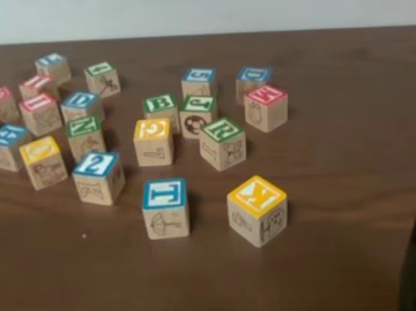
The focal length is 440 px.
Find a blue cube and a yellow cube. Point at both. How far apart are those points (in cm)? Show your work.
Blue cube: pixel (165, 206), depth ≈ 29.8 cm
Yellow cube: pixel (259, 210), depth ≈ 28.6 cm
Difference in the image plane ≈ 6.1 cm
Depth difference = 29.8 − 28.6 = 1.2 cm
Straight-line distance = √(difference in the image plane² + depth difference²) = √(6.1² + 1.2²) = 6.2 cm
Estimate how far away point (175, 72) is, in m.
0.534
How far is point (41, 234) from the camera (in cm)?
33.2
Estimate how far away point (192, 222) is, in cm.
32.4
